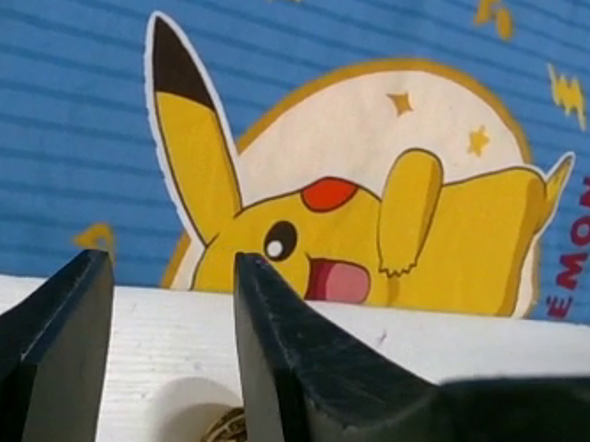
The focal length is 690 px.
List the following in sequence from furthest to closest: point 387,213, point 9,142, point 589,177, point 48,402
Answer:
1. point 589,177
2. point 387,213
3. point 9,142
4. point 48,402

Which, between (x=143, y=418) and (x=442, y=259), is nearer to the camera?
(x=143, y=418)

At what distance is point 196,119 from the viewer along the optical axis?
27.7 centimetres

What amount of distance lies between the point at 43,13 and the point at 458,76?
216 mm

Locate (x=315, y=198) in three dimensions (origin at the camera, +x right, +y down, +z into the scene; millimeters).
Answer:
(9, -10, 324)

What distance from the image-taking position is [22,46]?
0.226 metres

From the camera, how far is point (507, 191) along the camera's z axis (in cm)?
40.7

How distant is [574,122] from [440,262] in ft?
0.401

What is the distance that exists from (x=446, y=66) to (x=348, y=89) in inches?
2.45

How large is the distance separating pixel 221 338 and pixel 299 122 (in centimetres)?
10.2

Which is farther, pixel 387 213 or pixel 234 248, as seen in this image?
pixel 387 213

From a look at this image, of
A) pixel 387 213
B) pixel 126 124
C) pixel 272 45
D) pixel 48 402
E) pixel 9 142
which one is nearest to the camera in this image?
pixel 48 402

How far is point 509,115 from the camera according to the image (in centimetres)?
39.1

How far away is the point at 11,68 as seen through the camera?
0.739 feet

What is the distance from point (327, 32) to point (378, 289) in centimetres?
13.2

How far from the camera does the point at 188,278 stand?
290 mm

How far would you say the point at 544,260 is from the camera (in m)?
0.442

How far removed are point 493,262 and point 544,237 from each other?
0.045 metres

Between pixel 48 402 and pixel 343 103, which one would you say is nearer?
pixel 48 402

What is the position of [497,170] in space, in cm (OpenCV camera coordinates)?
(11.0, -2.8, 39.8)

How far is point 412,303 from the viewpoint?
379mm

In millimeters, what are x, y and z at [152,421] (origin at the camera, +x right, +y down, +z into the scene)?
(-62, 87, 299)

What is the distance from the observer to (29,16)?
22.5 centimetres
